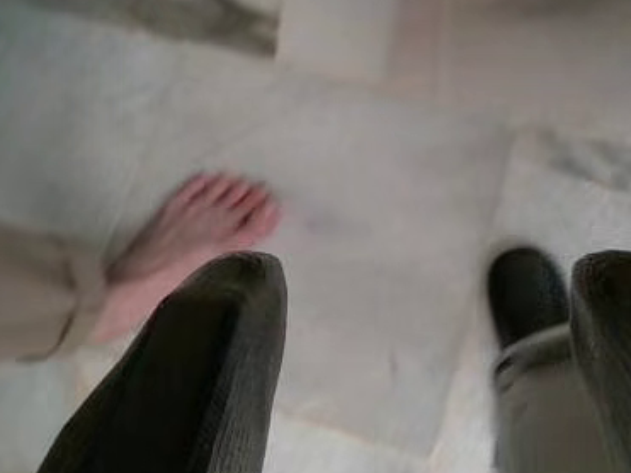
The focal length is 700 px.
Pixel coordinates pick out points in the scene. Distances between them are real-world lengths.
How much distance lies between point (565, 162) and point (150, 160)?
396 millimetres

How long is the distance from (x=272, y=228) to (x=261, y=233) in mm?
12

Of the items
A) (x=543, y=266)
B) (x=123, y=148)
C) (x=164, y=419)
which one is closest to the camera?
(x=164, y=419)

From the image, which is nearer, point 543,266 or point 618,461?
point 618,461

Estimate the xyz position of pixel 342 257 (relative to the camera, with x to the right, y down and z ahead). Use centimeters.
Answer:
(2.5, 1.9, 63.8)

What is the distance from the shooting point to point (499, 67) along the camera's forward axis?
0.592 m

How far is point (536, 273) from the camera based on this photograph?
22.50 inches

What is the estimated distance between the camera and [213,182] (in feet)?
2.192

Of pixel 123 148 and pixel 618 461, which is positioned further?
pixel 123 148

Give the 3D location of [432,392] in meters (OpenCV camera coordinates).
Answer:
(0.106, 0.141, 0.621)

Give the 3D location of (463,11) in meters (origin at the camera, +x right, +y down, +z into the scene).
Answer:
(0.131, -0.202, 0.598)

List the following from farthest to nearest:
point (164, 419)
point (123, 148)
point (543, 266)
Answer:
point (123, 148), point (543, 266), point (164, 419)

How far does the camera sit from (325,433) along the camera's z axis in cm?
64.9

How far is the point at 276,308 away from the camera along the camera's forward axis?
9.6 cm

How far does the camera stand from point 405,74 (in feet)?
2.020

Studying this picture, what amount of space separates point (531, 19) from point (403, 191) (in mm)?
188

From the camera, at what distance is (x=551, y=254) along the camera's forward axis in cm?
58.7

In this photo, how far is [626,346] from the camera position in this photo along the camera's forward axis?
0.255 ft

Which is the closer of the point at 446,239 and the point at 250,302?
the point at 250,302

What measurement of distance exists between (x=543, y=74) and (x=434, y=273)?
200mm

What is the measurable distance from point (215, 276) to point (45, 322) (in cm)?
46.8

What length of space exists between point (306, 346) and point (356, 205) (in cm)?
14.1

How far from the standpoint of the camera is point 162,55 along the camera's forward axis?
0.683 meters
